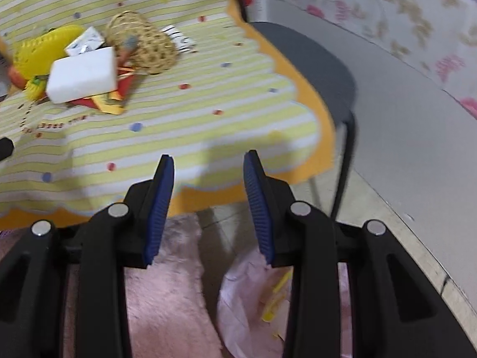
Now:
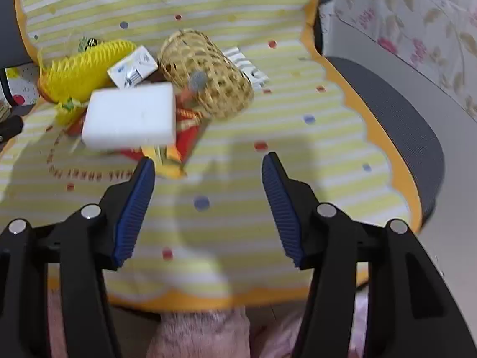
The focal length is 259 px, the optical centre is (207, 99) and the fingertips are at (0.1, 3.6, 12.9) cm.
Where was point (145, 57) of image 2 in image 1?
[94, 35]
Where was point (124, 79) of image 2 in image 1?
[78, 52]
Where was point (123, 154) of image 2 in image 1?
[79, 104]
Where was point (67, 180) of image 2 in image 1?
[36, 131]
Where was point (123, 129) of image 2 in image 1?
[76, 82]
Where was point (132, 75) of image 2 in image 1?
[84, 50]
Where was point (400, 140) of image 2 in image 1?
[308, 71]
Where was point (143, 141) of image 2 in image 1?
[93, 91]
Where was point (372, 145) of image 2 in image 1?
[279, 75]
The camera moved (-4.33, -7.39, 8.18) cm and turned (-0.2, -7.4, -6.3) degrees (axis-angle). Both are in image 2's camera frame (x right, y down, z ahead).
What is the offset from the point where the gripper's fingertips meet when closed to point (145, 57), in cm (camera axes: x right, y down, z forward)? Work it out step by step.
Same point in image 1: (94, 35)
Lens distortion: too large to triangulate
Depth ≈ 35.8 cm
Right of the camera ≈ -8.7 cm
Down from the camera ≈ -6.0 cm
From the fingertips = (right, down, depth) − fingertips = (-8.7, -6.0, 35.8) − (0.1, 3.6, 12.9) = (-8.8, -9.6, 22.9) cm
Would closing now pinch that exact spot? no
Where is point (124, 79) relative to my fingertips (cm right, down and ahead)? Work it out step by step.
Same point in image 1: (78, 52)
Lens distortion: too large to triangulate
Depth ≈ 35.0 cm
Right of the camera ≈ -11.6 cm
Down from the camera ≈ -2.9 cm
From the fingertips = (right, down, depth) − fingertips = (-11.6, -2.9, 35.0) − (0.1, 3.6, 12.9) = (-11.7, -6.5, 22.1) cm
Would closing now pinch that exact spot? no
